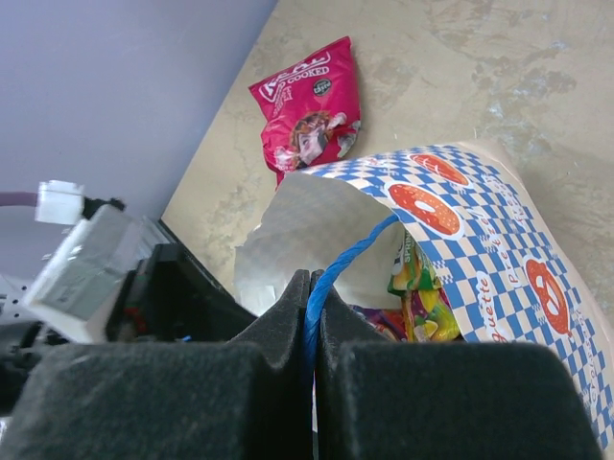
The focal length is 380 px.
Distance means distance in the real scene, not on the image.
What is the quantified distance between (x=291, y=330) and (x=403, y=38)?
2.050 feet

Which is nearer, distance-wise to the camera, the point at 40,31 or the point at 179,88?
the point at 40,31

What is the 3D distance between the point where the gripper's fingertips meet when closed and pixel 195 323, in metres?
0.155

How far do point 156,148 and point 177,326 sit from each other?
2.095 feet

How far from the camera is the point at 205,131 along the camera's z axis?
2.786 ft

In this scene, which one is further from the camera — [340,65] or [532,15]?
[340,65]

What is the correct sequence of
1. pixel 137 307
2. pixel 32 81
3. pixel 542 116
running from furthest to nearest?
pixel 32 81
pixel 542 116
pixel 137 307

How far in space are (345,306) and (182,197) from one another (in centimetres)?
78.9

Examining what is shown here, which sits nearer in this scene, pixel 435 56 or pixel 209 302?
pixel 209 302

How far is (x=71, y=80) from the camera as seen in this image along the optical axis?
0.636 m

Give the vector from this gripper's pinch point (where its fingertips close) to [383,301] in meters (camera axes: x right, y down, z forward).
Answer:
(0.090, 0.068, 0.329)

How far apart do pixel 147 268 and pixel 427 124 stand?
44.6 centimetres

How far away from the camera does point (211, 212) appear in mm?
764

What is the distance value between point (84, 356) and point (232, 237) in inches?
27.39

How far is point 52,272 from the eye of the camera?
0.170m

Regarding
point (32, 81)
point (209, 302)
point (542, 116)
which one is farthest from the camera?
point (32, 81)

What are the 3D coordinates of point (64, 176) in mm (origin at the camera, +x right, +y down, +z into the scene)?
(-470, -110, 703)

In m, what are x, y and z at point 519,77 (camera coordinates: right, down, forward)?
(0.268, -0.205, 0.483)

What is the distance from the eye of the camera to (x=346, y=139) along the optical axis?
0.573m

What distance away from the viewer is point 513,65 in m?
0.490

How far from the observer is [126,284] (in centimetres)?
22.0

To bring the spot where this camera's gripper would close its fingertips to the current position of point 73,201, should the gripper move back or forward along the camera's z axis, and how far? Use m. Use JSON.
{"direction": "forward", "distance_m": 0.034}

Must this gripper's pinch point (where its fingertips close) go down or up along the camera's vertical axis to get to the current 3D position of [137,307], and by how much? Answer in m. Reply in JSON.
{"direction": "down", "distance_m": 0.025}

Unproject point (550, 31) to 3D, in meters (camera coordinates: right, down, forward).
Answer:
(0.302, -0.260, 0.474)

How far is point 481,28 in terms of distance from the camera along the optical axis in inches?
20.72

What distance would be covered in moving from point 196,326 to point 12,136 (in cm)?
59.0

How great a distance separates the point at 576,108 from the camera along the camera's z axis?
440 mm
